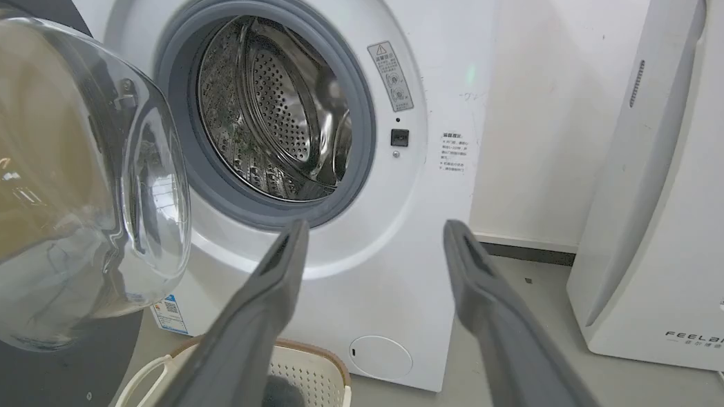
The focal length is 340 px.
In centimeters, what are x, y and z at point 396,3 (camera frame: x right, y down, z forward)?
(3.7, -20.9, 35.6)

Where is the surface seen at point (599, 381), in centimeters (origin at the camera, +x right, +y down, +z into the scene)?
(46.5, 34.9, 63.4)

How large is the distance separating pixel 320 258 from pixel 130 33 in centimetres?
42.0

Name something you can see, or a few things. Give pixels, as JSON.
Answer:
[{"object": "door", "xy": [12, 173]}]

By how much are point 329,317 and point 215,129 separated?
402 millimetres

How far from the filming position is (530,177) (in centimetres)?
88.0

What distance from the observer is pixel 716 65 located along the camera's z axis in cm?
41.7

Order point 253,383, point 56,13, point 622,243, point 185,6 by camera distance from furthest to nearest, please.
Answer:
point 622,243 > point 185,6 > point 56,13 > point 253,383

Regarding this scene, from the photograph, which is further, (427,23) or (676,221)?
(676,221)

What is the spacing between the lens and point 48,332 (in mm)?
248

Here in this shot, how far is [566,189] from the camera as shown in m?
0.867

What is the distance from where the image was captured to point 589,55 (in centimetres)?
73.6

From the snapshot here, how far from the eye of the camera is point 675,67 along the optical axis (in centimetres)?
46.2

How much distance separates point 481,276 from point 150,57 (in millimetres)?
563

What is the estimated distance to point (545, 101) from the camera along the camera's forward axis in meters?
0.798

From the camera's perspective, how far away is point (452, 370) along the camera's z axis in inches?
26.42

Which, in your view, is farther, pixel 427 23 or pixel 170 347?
pixel 170 347

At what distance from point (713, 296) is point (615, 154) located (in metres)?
0.298
